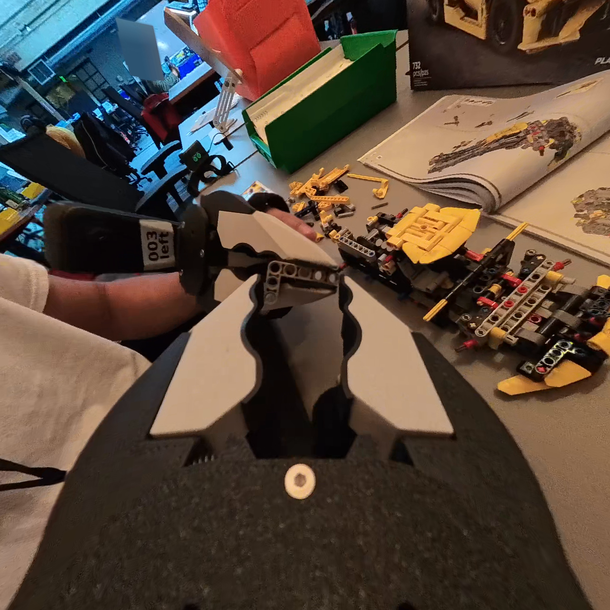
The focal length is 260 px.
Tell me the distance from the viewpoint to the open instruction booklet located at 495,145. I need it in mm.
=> It's roughly 289 mm from the lens.
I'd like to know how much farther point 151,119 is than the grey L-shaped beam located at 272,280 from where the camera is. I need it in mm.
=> By about 2354 mm.
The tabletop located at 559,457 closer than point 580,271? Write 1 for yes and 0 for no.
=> 1
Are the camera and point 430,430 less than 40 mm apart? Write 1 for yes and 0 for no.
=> 0
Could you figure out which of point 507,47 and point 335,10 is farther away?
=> Farther: point 335,10
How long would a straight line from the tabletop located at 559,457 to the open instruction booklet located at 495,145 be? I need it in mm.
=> Best guess: 310 mm.
